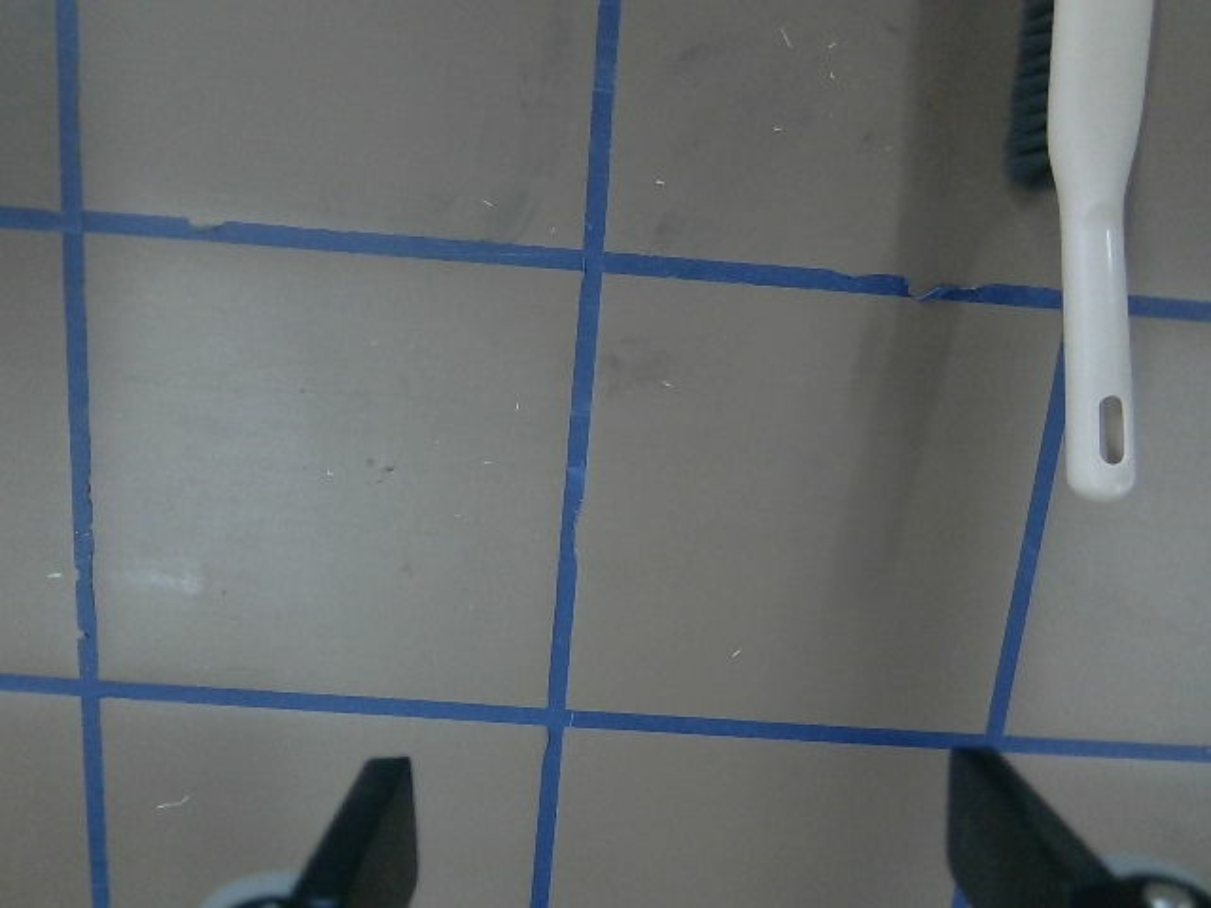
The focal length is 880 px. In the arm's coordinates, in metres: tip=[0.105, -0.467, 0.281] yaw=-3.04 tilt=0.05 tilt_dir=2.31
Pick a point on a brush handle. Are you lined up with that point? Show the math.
Brush handle: at (1100, 36)
Spot straight below the gripper: (620, 489)
Error right in the picture ~ 0.195 m
Error up in the picture ~ 0.194 m
Picture right, in the arm's axes = (cos(yaw), sin(yaw)) = (cos(-3.04), sin(-3.04)) = (-0.995, -0.101)
Picture up, in the arm's axes = (-sin(yaw), cos(yaw)) = (0.101, -0.995)
Move = error right * picture right + error up * picture up = 0.195 * (-0.995, -0.101) + 0.194 * (0.101, -0.995) = (-0.174, -0.213) m
Goal = tip + move = (0.105, -0.467) + (-0.174, -0.213) = (-0.069, -0.680) m
Distance to move = sqrt((-0.174)**2 + (-0.213)**2) = 0.275 m
Lined up (within 0.02 m)? 0.275 >= 0.02, so no
